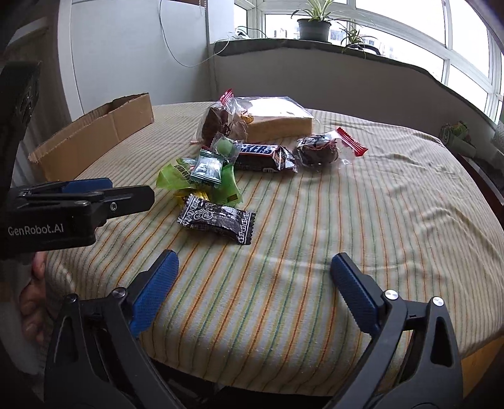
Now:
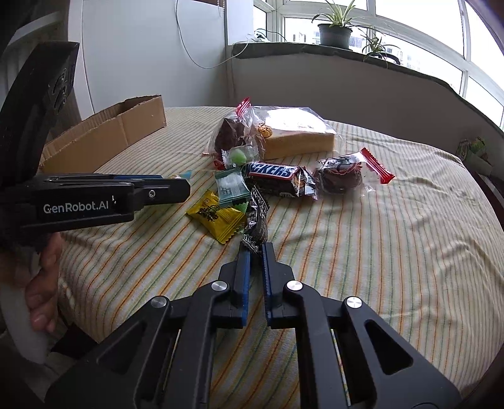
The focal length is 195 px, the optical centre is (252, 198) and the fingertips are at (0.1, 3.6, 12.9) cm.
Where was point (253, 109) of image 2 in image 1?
[235, 100]
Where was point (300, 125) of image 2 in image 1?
[279, 112]
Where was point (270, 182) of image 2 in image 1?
[253, 160]
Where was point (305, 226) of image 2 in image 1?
[288, 195]
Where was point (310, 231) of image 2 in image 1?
[293, 198]
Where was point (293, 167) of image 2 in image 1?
[273, 146]
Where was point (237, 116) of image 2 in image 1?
[221, 105]
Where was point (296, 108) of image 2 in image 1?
[275, 97]
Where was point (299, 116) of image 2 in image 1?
[279, 104]
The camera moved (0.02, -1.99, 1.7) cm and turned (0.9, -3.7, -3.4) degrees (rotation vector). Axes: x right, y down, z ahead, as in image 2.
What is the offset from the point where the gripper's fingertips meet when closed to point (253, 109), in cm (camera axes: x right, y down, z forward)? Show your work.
In image 1: (235, 100)
Lens distortion: small
Without the rotation = (235, 100) rotated by (-0.9, 3.7, 3.4) degrees = (253, 104)
Disparity in y = 104 - 109 = -5 px, too small to triangulate
Estimated depth ≈ 22.9 cm
Right of the camera ≈ 0.0 cm
Down from the camera ≈ -11.4 cm
From the fingertips = (right, down, depth) - fingertips = (0.0, -11.4, 22.9) - (0.1, 3.6, 12.9) = (-0.1, -15.0, 10.0) cm
If I closed now, would that point be between the fingertips? no
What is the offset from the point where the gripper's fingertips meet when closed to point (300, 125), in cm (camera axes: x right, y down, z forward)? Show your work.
In image 1: (279, 112)
Lens distortion: small
Without the rotation = (279, 112) rotated by (-0.9, 3.7, 3.4) degrees = (297, 117)
Disparity in y = 117 - 125 = -8 px, too small to triangulate
Estimated depth ≈ 21.8 cm
Right of the camera ≈ 5.7 cm
Down from the camera ≈ -8.8 cm
From the fingertips = (right, down, depth) - fingertips = (5.7, -8.8, 21.8) - (0.1, 3.6, 12.9) = (5.6, -12.4, 8.9) cm
If I closed now, would that point be between the fingertips? no
